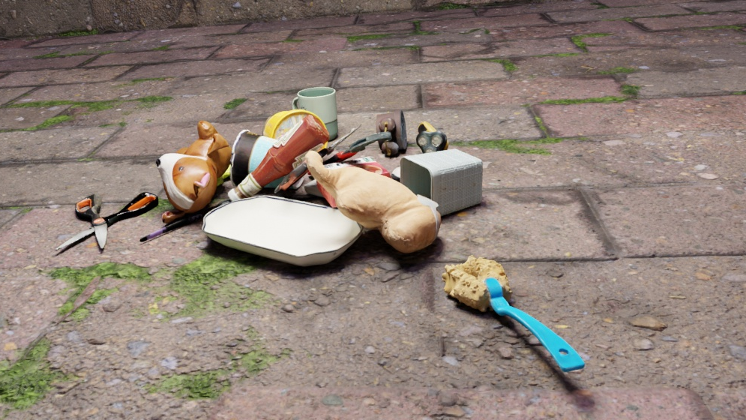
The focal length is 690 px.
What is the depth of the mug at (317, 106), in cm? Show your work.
Edges: (330, 87), (330, 140)
Real size across the view ≈ 11.7 cm
Size in pixels = 140 - 87 = 53 px
Depth = focal length · real size / size in pixels = 690 · 11.7 / 53 = 152.3 cm
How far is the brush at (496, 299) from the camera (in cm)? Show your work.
Edges: (445, 267), (583, 360)
Real size across the view ≈ 19.4 cm
Size in pixels = √((583 - 445)² + (360 - 267)²) = 166 px
Depth = focal length · real size / size in pixels = 690 · 19.4 / 166 = 80.6 cm
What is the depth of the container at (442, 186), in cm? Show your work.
Edges: (400, 181), (482, 181)
Real size across the view ≈ 13.5 cm
Size in pixels = 482 - 400 = 82 px
Depth = focal length · real size / size in pixels = 690 · 13.5 / 82 = 113.6 cm
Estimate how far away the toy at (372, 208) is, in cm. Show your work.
Edges: (304, 159), (437, 235)
Real size across the view ≈ 23.0 cm
Size in pixels = √((437 - 304)² + (235 - 159)²) = 153 px
Depth = focal length · real size / size in pixels = 690 · 23.0 / 153 = 103.7 cm
